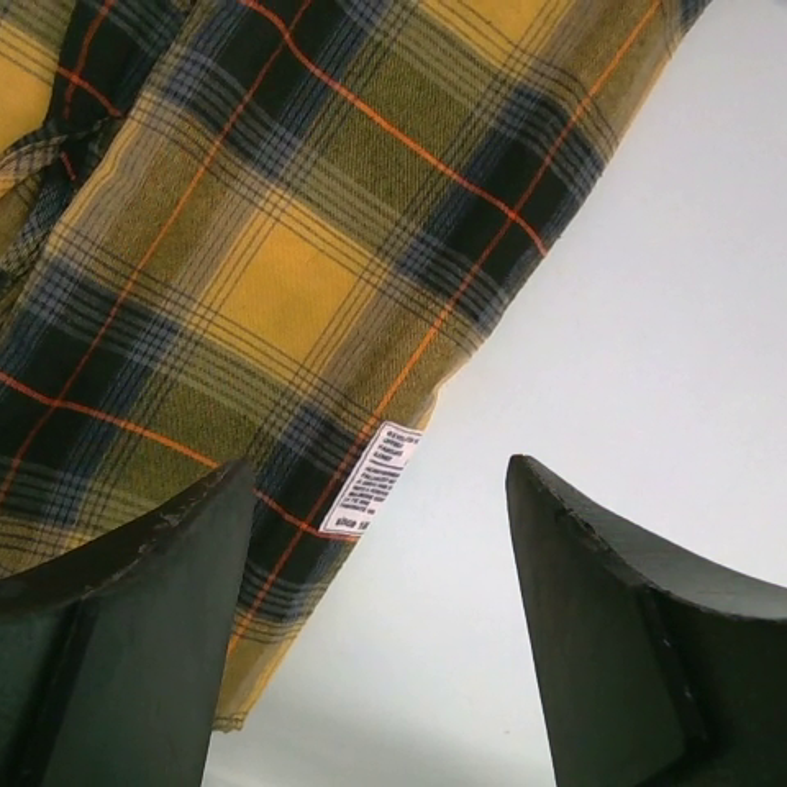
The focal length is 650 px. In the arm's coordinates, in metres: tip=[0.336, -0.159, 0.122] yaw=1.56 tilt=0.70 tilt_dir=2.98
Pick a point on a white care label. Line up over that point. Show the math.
White care label: at (373, 479)
Where the gripper would land: (345, 397)
Error right in the image ≈ 0.010 m
Error up in the image ≈ -0.033 m
Image right, in the arm's axes = (cos(yaw), sin(yaw)) = (cos(1.56), sin(1.56)) = (0.011, 1.000)
Image up, in the arm's axes = (-sin(yaw), cos(yaw)) = (-1.000, 0.011)
Move = error right * image right + error up * image up = 0.010 * (0.011, 1.000) + (-0.033) * (-1.000, 0.011) = (0.033, 0.010) m
Goal = tip + move = (0.336, -0.159) + (0.033, 0.010) = (0.369, -0.149) m
Length of the move = sqrt(0.033^2 + 0.010^2) = 0.034 m
Already lined up (within 0.02 m)? 0.034 >= 0.02, so no
